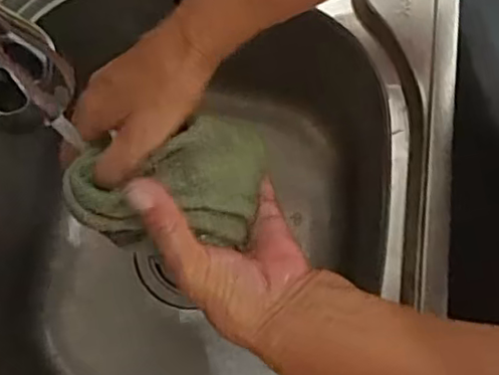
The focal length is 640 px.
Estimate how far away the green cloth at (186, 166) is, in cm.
38.3
